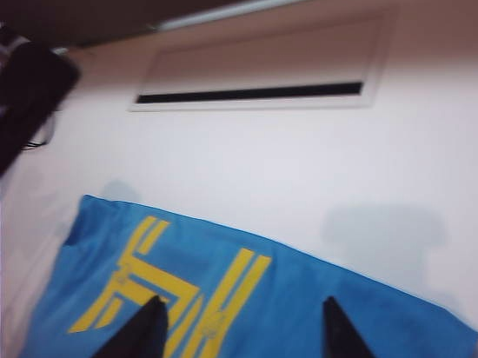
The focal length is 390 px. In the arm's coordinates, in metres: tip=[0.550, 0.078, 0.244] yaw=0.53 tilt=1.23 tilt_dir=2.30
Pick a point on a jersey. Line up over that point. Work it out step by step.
Jersey: at (262, 307)
Spot straight below the gripper: below the image
Gap right in the image ≈ -0.113 m
Gap up in the image ≈ 0.060 m
Image right, in the arm's axes = (cos(yaw), sin(yaw)) = (cos(0.53), sin(0.53)) = (0.863, 0.506)
Image up, in the arm's axes = (-sin(yaw), cos(yaw)) = (-0.506, 0.863)
Move = gap right · image right + gap up · image up = -0.113 · (0.863, 0.506) + 0.060 · (-0.506, 0.863) = (-0.128, -0.005) m
New position = tip + move = (0.550, 0.078) + (-0.128, -0.005) = (0.422, 0.073) m
Length of the move = √((-0.128)² + (-0.005)²) = 0.128 m
Lined up before the move (within 0.02 m)? 0.128 ≥ 0.02, so no
